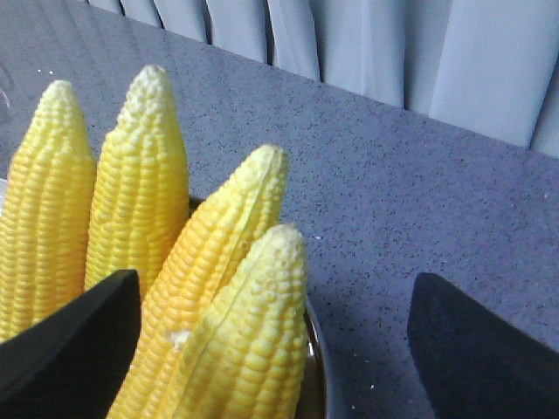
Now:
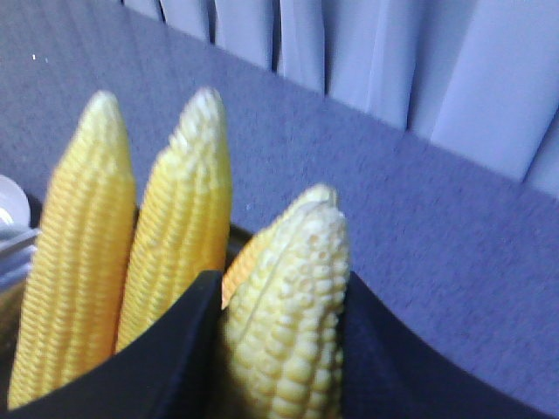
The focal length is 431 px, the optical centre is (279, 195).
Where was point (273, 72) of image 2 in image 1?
[269, 65]
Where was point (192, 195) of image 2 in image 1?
[139, 167]
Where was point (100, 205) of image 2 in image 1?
[54, 185]
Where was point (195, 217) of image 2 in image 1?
[143, 188]
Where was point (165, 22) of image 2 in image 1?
[164, 28]
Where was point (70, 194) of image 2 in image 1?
[25, 176]
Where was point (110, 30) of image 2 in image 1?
[111, 39]
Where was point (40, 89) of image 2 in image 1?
hidden
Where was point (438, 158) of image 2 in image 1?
[438, 130]
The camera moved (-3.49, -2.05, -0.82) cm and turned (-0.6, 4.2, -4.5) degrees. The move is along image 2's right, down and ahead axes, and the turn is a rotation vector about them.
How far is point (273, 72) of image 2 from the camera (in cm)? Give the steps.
Match in image 1: (269, 65)
Lens distortion: small
Without the rotation = (269, 65) rotated by (0.6, -4.2, 4.5) degrees = (248, 58)
Disparity in x = 248 − 273 = -25 px
Pixels from centre = 248 − 279 = -31 px
Depth = (focal length × move right − pixels from centre × move ahead) / disparity = (431 × (-3.49) − (-31) × (-0.82)) / (-25) = (-1504.19 − 25.42) / (-25) = -1529.61 / (-25) = 61.2 cm
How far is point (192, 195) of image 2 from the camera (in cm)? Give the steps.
Match in image 1: (139, 167)
Lens distortion: small
Without the rotation = (139, 167) rotated by (0.6, -4.2, 4.5) degrees = (106, 149)
Disparity in x = 106 − 192 = -86 px
Pixels from centre = 106 − 279 = -173 px
Depth = (focal length × move right − pixels from centre × move ahead) / disparity = (431 × (-3.49) − (-173) × (-0.82)) / (-86) = (-1504.19 − 141.86) / (-86) = -1646.05 / (-86) = 19.1 cm
